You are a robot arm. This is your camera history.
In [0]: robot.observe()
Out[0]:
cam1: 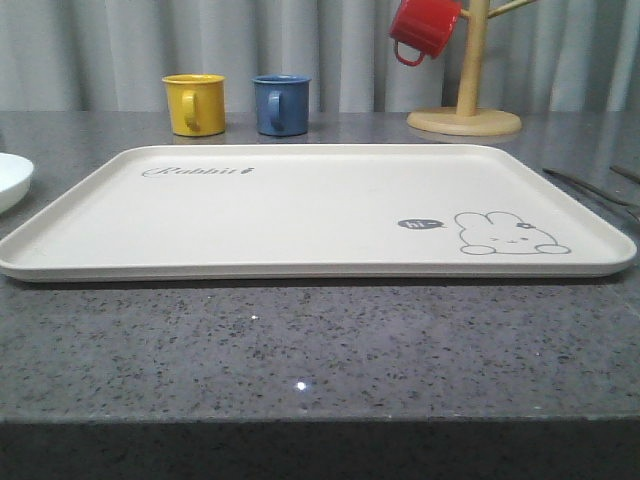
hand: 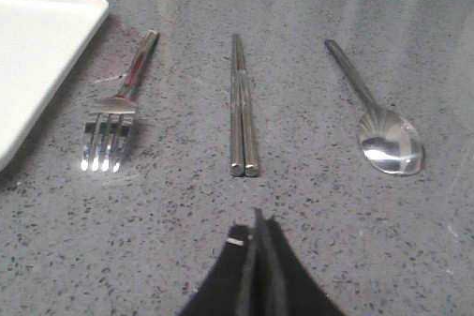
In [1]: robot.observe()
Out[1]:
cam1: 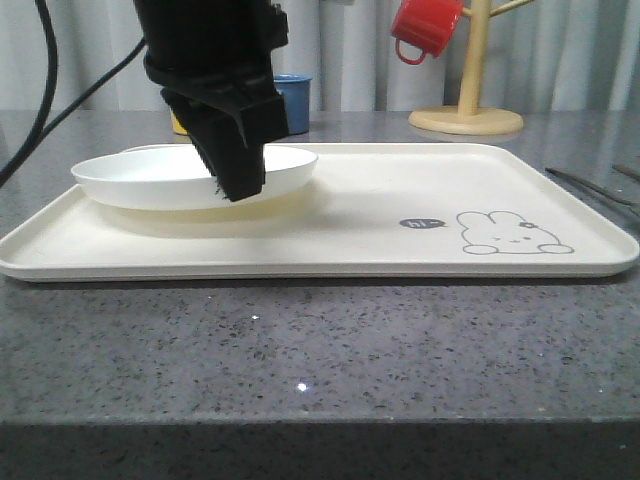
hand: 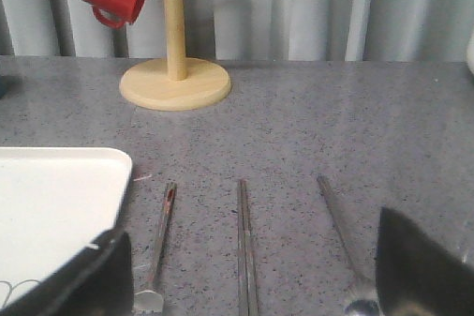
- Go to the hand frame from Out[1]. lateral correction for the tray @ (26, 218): left
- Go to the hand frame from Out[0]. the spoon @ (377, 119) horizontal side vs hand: right
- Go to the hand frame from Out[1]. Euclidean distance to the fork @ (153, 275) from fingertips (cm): 25.6
